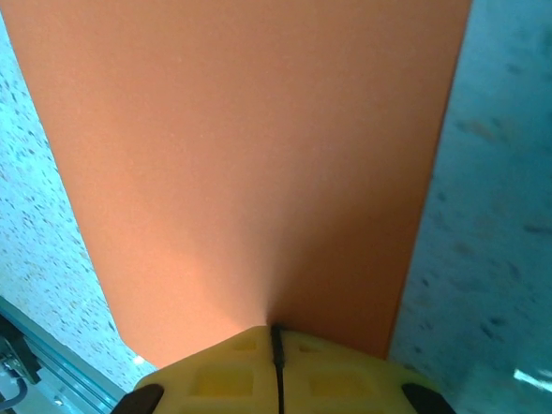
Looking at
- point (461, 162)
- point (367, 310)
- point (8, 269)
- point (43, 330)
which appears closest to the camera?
point (461, 162)

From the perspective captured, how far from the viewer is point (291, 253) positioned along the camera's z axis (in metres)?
0.075

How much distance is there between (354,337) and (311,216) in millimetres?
30

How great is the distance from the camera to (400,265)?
6.2cm

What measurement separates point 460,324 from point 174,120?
0.214ft

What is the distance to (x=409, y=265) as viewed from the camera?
0.201 ft

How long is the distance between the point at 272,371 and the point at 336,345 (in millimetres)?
18

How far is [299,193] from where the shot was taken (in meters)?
0.067

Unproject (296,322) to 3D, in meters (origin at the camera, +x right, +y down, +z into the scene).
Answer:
(0.005, 0.027, 0.086)

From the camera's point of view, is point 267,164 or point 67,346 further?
point 67,346

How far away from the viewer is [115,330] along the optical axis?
161 millimetres

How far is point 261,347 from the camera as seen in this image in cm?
7.6

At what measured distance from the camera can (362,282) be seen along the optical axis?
6.9 centimetres

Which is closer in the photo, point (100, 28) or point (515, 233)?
point (515, 233)

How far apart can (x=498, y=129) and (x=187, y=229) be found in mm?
69

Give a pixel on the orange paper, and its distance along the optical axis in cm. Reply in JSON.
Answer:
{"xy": [247, 148], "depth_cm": 6.8}

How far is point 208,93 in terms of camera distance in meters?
0.067

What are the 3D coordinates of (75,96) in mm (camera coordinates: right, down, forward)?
(-49, -27, 90)
